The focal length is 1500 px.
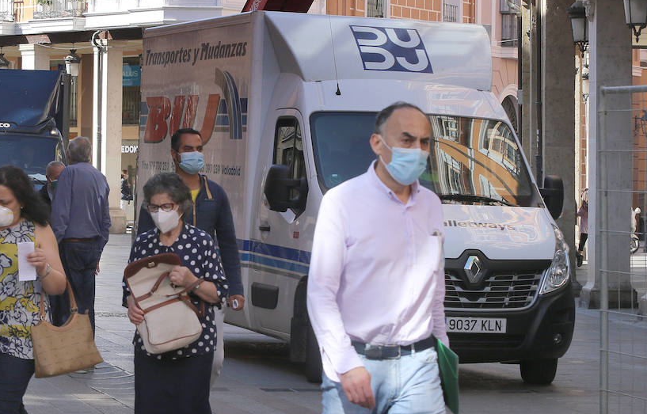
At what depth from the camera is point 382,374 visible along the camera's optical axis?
5.49 meters

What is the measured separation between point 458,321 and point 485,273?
1.47ft

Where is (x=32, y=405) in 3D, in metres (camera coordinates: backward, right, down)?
(-10.81, -2.10, 1.43)

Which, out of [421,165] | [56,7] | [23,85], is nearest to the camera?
[421,165]

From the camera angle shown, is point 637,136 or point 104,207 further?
point 104,207

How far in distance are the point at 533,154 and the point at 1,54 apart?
2826 centimetres

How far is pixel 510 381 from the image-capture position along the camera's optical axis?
13.7m

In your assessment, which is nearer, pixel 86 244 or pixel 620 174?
pixel 620 174

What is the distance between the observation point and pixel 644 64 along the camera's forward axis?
46.1 meters

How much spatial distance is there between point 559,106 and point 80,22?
2420 centimetres

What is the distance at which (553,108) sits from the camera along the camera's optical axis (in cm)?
2523

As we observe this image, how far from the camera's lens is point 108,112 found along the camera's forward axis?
46.9m

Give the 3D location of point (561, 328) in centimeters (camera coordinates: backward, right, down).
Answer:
(-1264, 199, 102)

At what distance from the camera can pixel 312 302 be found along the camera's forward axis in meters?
5.47

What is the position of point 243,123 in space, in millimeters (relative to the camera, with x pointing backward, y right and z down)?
(-13930, -743, -779)

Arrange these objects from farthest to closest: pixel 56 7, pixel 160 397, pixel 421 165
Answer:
1. pixel 56 7
2. pixel 160 397
3. pixel 421 165

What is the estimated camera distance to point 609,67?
22.7m

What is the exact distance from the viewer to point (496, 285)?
12.3 m

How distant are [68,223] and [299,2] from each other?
5.59 meters

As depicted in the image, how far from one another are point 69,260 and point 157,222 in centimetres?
565

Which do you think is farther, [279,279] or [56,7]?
[56,7]

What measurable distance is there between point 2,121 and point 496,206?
12005 mm

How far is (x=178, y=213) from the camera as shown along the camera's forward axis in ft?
25.2
